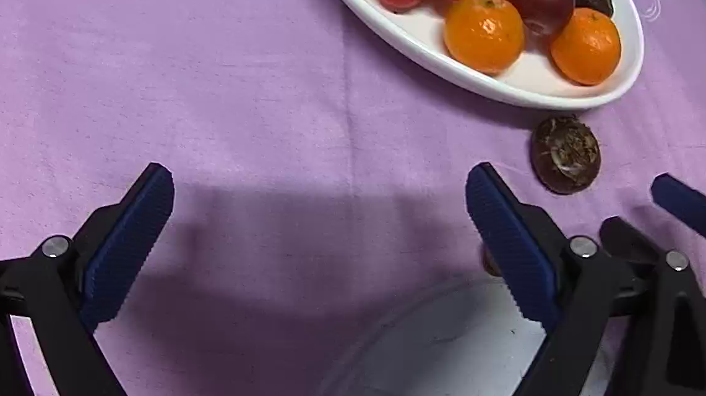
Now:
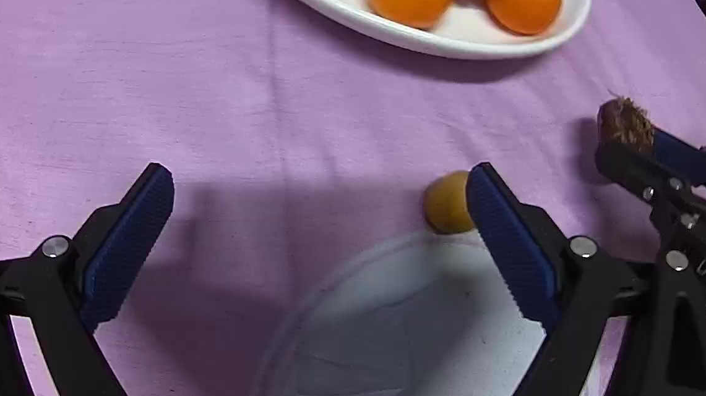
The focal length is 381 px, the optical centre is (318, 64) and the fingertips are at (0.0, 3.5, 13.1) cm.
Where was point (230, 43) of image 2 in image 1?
[304, 72]
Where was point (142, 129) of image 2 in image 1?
[211, 155]
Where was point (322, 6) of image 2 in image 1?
[398, 42]
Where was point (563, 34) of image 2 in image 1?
[619, 89]
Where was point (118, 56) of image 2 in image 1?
[185, 75]
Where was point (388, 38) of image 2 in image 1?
[459, 81]
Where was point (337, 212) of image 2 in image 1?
[403, 251]
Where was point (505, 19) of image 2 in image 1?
[566, 68]
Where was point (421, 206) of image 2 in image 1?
[481, 248]
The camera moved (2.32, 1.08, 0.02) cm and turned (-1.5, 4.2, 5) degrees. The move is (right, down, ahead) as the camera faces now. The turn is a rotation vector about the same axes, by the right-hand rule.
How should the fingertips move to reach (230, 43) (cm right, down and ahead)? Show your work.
Same point in image 1: (304, 72)
Lens distortion: small
With the camera's turn undone = (304, 72) rotated by (1.5, -4.2, -5) degrees = (276, 64)
Disparity in x = 276 − 230 = 46 px
Pixels from centre = 276 − 318 = -42 px
Depth = (focal length × move right − pixels from centre × move ahead) / disparity = (381 × 2.32 − (-42) × 0.02) / 46 = (883.92 − (-0.84)) / 46 = 884.76 / 46 = 19.2 cm
Right of the camera = (x − centre x) × depth / focal length = (230 − 318) × 19.2 / 381 = -4.4 cm
Down from the camera = (y − centre y) × depth / focal length = (43 − 64) × 19.2 / 381 = -1.1 cm
Offset = (right, down, depth) − fingertips = (-4.4, -1.1, 19.2) − (0.0, 3.5, 13.1) = (-4.4, -4.6, 6.1) cm
Between the fingers? no
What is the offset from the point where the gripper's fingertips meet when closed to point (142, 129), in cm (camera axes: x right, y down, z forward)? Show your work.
Same point in image 1: (211, 155)
Lens distortion: too large to triangulate
Estimated depth ≈ 15.0 cm
Right of the camera ≈ -7.6 cm
Down from the camera ≈ 2.8 cm
Offset = (right, down, depth) − fingertips = (-7.6, 2.8, 15.0) − (0.0, 3.5, 13.1) = (-7.6, -0.7, 1.9) cm
Between the fingers? no
